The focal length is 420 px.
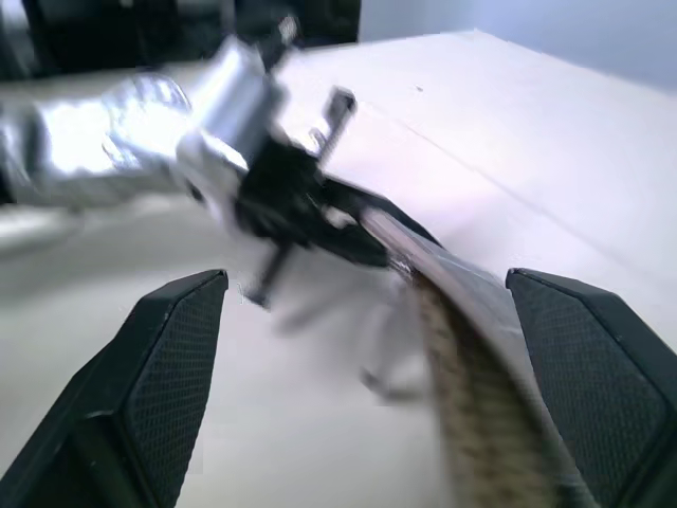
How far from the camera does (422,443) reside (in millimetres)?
189

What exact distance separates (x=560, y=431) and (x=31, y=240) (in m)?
0.353

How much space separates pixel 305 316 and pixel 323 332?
0.016 meters

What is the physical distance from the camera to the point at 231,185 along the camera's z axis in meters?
0.190

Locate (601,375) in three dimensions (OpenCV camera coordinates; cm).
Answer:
(4.4, 2.0, 6.8)

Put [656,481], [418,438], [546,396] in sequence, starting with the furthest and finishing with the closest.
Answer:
[418,438] > [546,396] > [656,481]

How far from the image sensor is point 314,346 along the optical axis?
0.232 m

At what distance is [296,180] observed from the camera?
0.203m

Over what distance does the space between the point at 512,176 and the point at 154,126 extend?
306mm

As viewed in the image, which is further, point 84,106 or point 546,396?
point 84,106

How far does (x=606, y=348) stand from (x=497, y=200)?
305 millimetres

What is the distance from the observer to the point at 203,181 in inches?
7.39

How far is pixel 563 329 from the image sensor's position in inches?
3.12

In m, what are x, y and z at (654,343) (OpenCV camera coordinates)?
(0.050, 0.014, 0.064)

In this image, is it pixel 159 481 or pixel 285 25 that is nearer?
pixel 159 481

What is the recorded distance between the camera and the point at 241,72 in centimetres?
17.7

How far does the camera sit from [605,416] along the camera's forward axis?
66 mm

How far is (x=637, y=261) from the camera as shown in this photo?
0.291m

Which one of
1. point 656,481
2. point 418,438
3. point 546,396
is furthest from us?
point 418,438

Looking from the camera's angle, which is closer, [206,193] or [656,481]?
[656,481]

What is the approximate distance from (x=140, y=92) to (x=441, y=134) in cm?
31.5

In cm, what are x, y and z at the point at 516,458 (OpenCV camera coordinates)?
(7.2, 8.1, 16.3)

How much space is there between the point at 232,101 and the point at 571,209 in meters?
0.291
